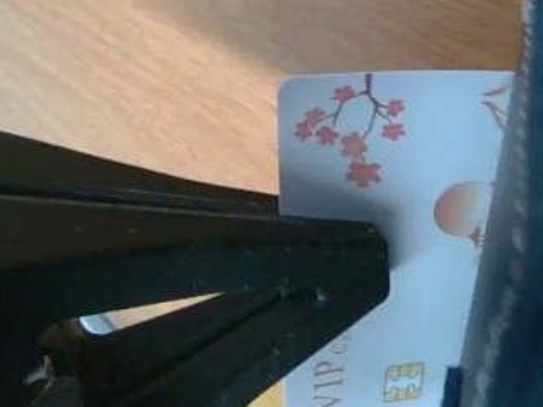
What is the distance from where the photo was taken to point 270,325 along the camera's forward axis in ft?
0.41

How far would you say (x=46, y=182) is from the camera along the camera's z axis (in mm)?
109

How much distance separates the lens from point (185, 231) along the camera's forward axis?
10.5 cm

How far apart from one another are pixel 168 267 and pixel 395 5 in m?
0.07

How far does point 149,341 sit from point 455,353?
0.07 m

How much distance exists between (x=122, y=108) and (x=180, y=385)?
0.527 ft

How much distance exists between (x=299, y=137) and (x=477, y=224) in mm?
41

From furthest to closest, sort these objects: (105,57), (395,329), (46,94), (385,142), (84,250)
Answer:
(46,94), (105,57), (395,329), (385,142), (84,250)

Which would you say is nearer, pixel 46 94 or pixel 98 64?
pixel 98 64

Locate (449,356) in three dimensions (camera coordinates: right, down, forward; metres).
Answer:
(0.039, 0.033, 0.146)

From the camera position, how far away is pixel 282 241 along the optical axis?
0.368 ft

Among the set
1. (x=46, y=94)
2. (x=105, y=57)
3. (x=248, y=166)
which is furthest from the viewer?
(x=46, y=94)

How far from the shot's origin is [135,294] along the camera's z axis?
0.330ft

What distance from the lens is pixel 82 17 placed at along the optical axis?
0.26 metres

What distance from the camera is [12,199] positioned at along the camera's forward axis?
10.1 cm

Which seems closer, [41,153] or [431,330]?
[41,153]

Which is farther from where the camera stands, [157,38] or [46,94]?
[46,94]

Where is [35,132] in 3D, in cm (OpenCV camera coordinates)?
(-12.7, -3.8, 36.5)

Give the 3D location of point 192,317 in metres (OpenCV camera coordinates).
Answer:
(-0.016, 0.023, 0.137)

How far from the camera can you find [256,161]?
0.661 feet

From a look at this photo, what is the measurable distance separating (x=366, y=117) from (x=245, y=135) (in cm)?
9.2

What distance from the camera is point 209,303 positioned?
13.8cm

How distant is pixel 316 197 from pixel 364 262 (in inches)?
0.58
